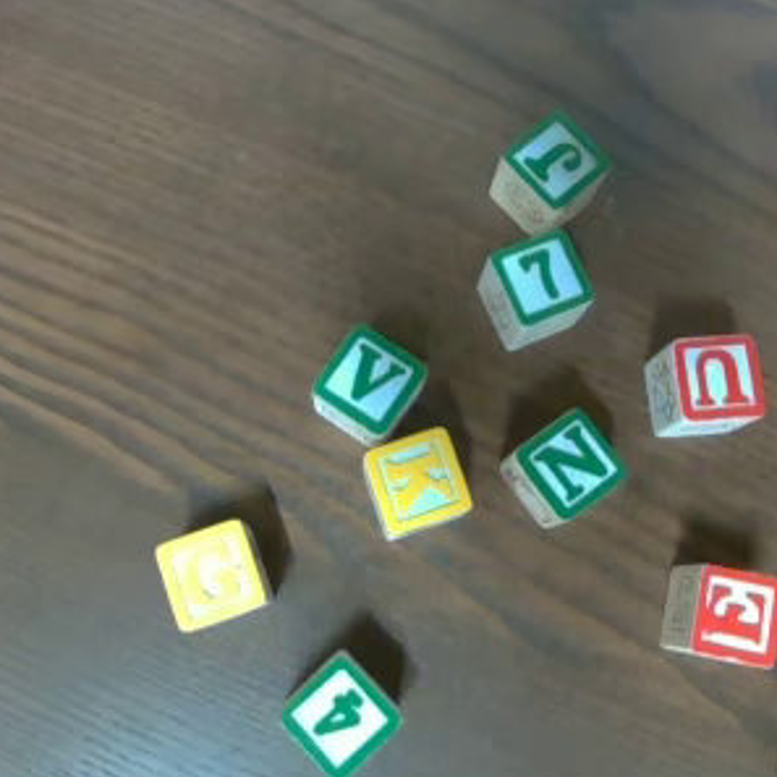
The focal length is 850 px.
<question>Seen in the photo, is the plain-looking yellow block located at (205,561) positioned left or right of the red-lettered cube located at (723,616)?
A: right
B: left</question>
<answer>B</answer>
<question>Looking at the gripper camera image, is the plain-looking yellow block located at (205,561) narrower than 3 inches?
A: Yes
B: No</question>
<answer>A</answer>
